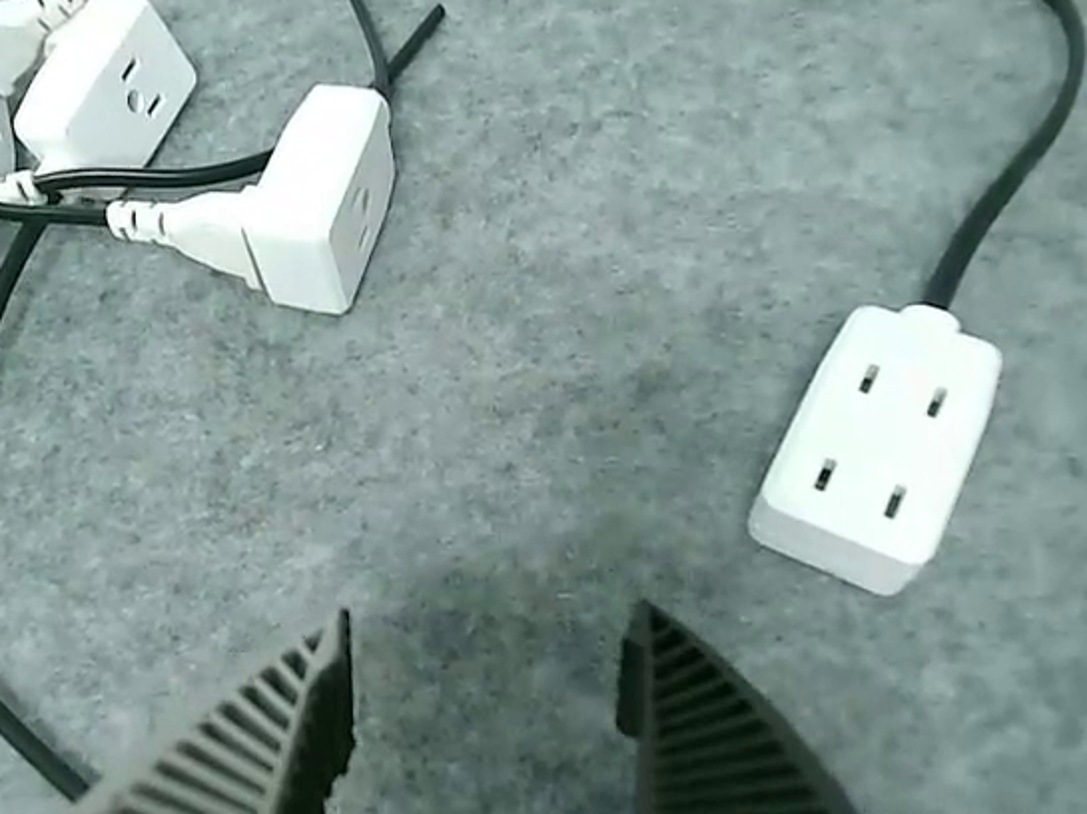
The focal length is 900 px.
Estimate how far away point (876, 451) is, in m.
0.16
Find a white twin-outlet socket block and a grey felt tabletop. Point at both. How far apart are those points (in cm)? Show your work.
White twin-outlet socket block: pixel (878, 449), depth ≈ 15.9 cm
Grey felt tabletop: pixel (569, 300), depth ≈ 20.9 cm
Gap across the image ≈ 6.0 cm
Depth gap = 20.9 − 15.9 = 5.0 cm
Total distance = √(gap across the image² + depth gap²) = √(6.0² + 5.0²) = 7.8 cm
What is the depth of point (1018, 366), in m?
0.18
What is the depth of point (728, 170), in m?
0.22
